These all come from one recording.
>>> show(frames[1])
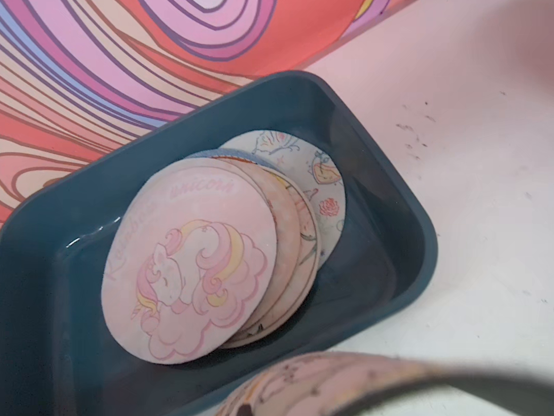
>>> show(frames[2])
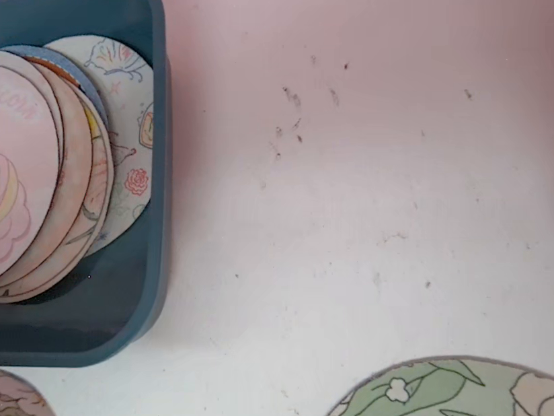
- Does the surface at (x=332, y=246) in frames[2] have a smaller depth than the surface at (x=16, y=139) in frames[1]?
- yep
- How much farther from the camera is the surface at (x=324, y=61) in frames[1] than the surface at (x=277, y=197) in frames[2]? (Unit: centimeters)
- 13.6 cm
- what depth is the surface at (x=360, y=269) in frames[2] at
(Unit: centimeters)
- 30.9 cm
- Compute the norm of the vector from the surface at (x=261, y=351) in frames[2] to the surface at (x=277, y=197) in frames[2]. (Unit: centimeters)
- 9.7 cm
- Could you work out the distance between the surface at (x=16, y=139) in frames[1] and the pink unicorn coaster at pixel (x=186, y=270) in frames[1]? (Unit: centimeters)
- 26.1 cm
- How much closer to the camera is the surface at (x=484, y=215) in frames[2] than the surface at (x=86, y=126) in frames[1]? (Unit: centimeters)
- 9.2 cm
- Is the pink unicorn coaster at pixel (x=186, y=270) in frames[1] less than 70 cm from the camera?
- yep
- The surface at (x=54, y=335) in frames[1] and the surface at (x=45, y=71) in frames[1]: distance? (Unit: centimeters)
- 25.3 cm
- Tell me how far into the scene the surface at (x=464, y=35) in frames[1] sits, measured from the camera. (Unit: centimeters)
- 43.3 cm
